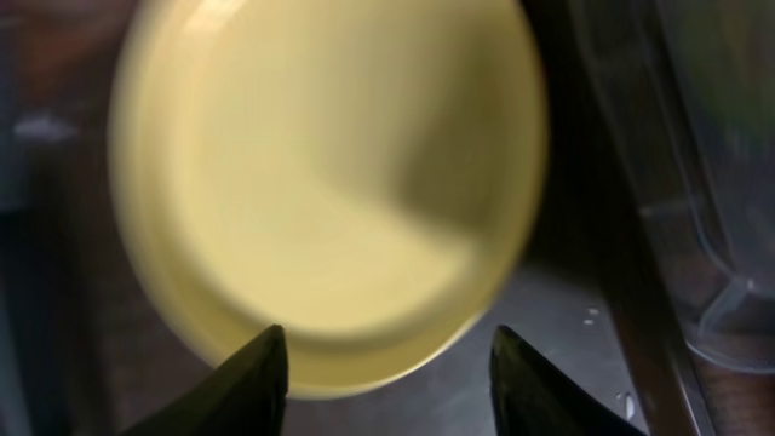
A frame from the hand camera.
### Where do I need to move, side to side and up and down, to be pointing at the plate @ 329,122?
(1) left: 2.4 cm, up: 3.8 cm
(2) right: 2.4 cm, down: 3.8 cm
(3) left: 2.4 cm, down: 3.8 cm
(4) right: 2.4 cm, up: 3.8 cm
1

### How far ahead of the fingertips, in the direction they point, is the plate @ 329,122?
(1) 9.7 cm
(2) 5.7 cm
1

